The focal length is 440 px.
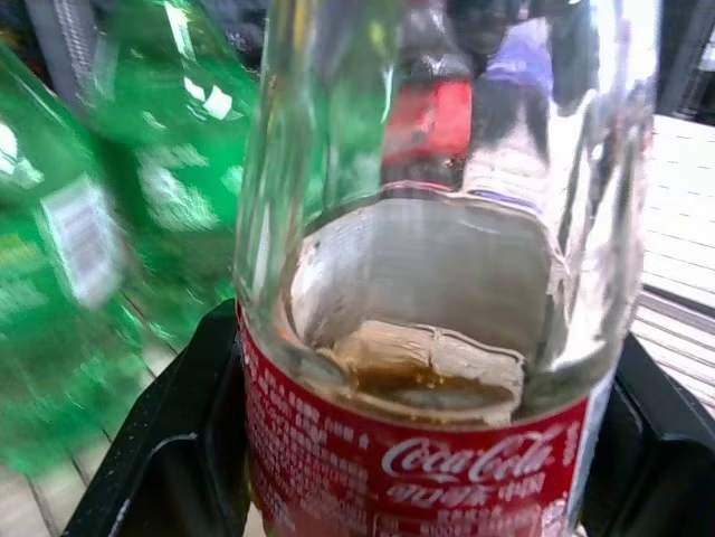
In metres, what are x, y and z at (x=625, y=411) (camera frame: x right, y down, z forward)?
(0.038, 0.020, 0.062)

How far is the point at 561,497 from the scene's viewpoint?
5.9 centimetres

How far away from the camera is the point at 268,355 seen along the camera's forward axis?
0.058 meters

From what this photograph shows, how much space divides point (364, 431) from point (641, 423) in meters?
0.039

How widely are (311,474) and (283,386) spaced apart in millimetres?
12

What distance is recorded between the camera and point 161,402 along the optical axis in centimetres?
6.3

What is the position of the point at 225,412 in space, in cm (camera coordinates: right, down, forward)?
(-1.9, 2.0, 6.3)

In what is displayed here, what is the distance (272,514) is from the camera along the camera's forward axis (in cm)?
6.4

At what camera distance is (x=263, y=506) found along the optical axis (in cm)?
6.5

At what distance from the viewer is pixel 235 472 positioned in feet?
0.212

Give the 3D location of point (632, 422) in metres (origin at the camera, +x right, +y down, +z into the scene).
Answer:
(0.038, 0.021, 0.060)

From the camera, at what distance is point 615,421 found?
0.062 meters

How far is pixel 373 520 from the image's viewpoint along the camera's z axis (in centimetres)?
5.6

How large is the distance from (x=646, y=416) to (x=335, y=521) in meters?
0.044

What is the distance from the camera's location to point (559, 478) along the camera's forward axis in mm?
57

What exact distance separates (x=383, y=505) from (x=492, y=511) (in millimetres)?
14
